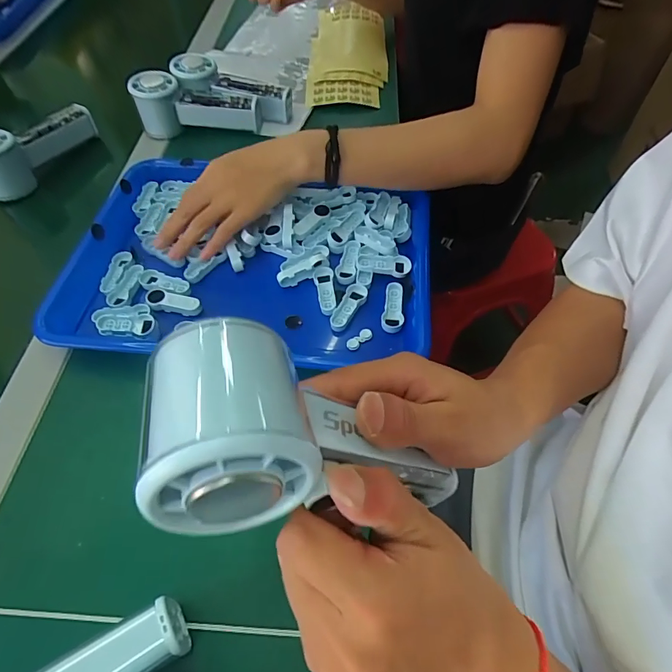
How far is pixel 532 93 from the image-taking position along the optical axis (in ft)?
1.23

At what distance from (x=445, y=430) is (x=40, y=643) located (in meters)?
0.27

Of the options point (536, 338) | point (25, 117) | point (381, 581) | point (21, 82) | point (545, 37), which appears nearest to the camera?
point (381, 581)

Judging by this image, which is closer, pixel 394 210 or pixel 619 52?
pixel 394 210

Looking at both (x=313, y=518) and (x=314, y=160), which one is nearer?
(x=313, y=518)

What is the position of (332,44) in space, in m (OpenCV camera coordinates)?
(-0.005, -0.441, 0.636)

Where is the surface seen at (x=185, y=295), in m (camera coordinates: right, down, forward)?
(-0.138, -0.037, 0.385)

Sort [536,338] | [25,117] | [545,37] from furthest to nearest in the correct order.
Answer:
[25,117] → [545,37] → [536,338]

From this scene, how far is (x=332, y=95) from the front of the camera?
57.0cm

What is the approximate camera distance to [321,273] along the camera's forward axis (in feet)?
1.32

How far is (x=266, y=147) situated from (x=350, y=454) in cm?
31.2

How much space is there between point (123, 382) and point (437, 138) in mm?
352

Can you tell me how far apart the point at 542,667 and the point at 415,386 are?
0.12m

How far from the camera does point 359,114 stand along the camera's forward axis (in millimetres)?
561

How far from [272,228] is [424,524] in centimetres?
32.2

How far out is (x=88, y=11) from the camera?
3.708 ft

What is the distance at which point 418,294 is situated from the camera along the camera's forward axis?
38.2cm

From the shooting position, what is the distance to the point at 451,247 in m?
0.69

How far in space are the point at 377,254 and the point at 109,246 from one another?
260 millimetres

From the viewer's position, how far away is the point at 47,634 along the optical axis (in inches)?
10.00

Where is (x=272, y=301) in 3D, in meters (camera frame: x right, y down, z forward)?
(-0.060, -0.033, 0.394)

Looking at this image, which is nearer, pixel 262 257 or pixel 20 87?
pixel 262 257

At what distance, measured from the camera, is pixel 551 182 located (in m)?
1.71
